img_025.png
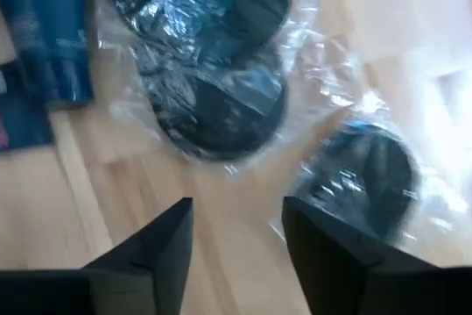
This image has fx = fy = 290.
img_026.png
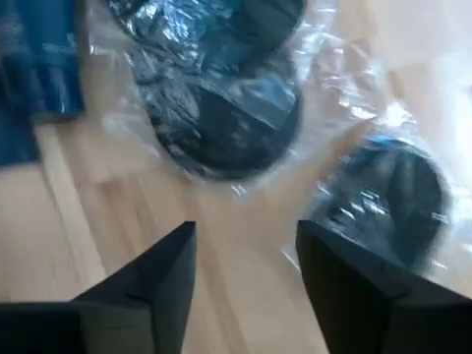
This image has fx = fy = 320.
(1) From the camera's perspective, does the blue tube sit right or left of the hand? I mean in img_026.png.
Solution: Left
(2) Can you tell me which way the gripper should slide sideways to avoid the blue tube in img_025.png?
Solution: Right
